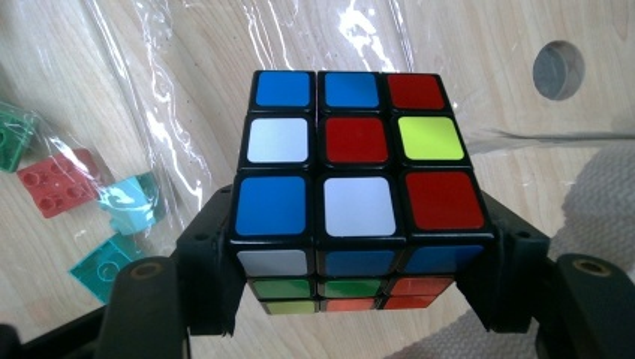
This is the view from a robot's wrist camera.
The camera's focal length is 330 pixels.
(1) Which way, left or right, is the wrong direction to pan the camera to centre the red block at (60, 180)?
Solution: right
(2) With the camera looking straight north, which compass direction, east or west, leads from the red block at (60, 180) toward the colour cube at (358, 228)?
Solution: east
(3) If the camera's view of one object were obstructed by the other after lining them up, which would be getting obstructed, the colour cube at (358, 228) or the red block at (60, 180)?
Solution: the red block
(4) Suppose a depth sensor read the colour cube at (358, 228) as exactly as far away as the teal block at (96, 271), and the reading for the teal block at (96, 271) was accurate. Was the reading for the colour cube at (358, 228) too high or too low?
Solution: too high
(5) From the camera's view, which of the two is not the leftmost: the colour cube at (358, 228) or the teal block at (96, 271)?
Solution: the colour cube
